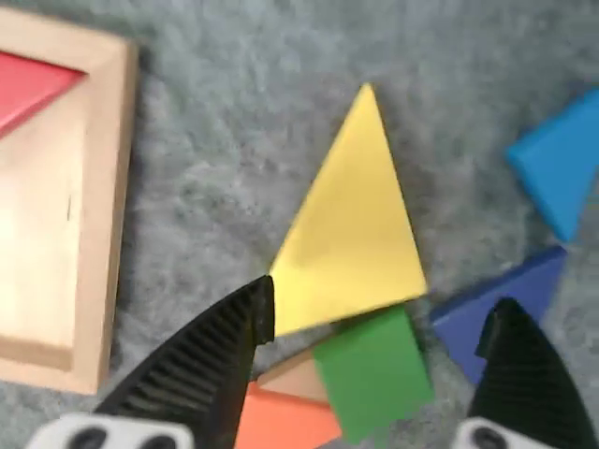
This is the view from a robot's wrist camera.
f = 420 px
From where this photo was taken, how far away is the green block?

Looks like 14.6 cm.

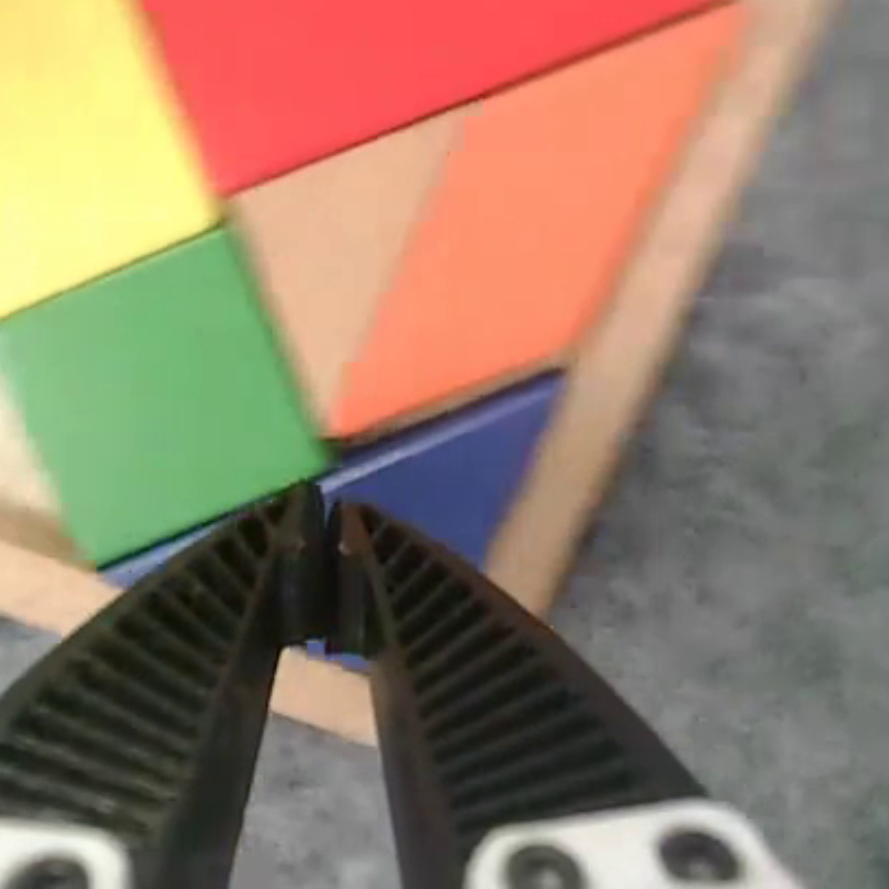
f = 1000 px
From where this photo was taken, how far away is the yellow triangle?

Looks like 12.9 cm.

